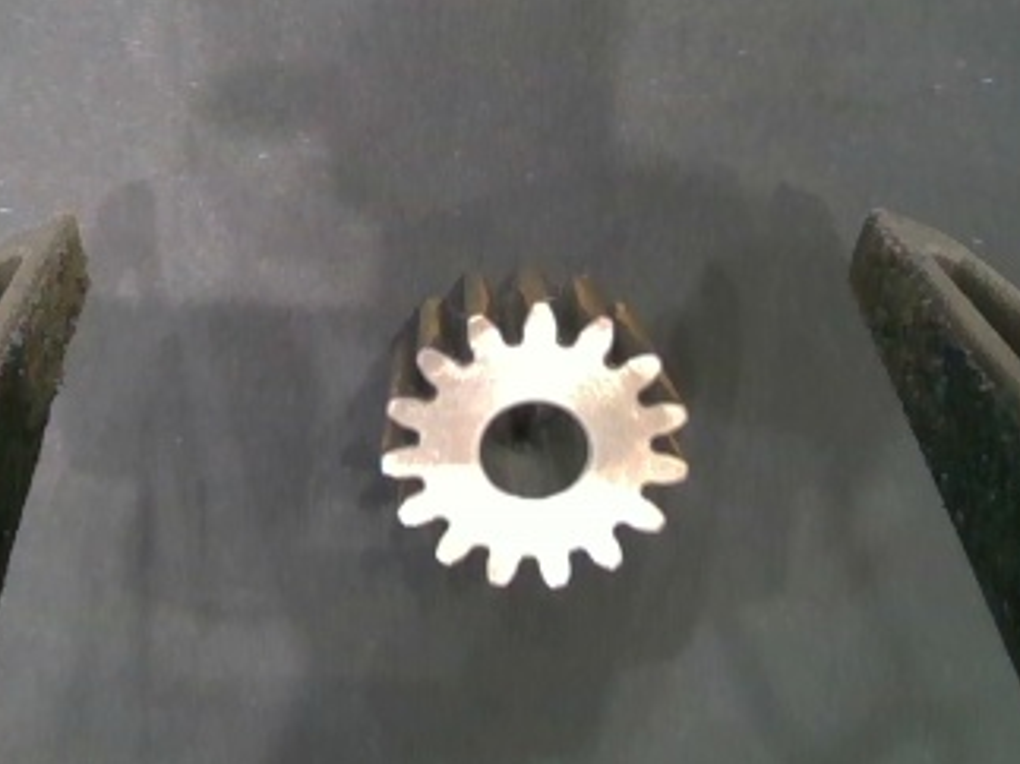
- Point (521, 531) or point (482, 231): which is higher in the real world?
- Of point (521, 531) and point (482, 231), point (521, 531) is higher.
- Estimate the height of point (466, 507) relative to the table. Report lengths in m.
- Measured up from the table, point (466, 507) is at 0.025 meters.
